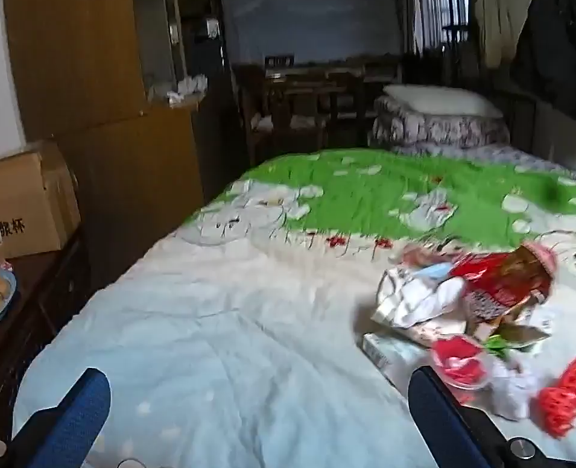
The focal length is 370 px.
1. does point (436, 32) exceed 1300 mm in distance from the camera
Yep.
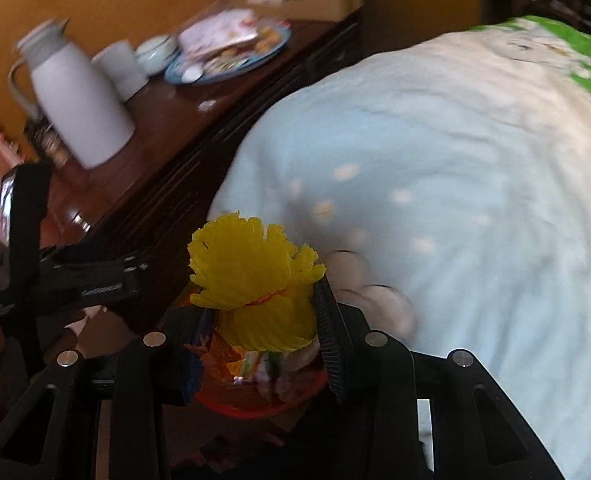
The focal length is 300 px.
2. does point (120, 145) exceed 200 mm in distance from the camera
Yep.
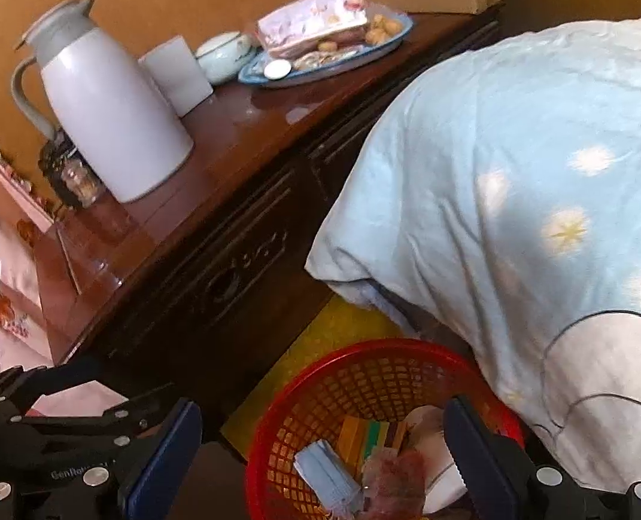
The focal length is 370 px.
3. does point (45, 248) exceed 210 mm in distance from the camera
Yep.
